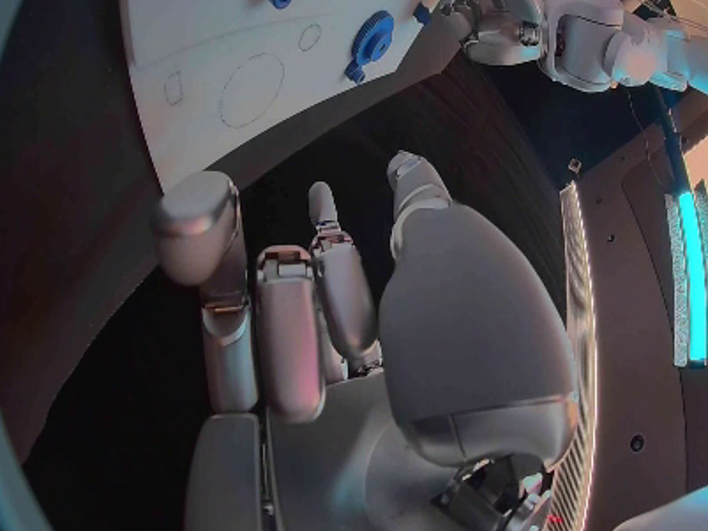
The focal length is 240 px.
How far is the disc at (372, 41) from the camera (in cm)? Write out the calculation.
Actual span ≈ 6.0 cm
Opposite edges: (360, 66), (387, 13)
Apparent span = √((387 - 360)² + (66 - 13)²) = 59 px
Distance from the camera = focal length · actual span / apparent span = 240 · 6.0 / 59 = 24.4 cm
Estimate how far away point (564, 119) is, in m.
1.95
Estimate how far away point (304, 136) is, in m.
0.33
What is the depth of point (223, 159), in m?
0.20
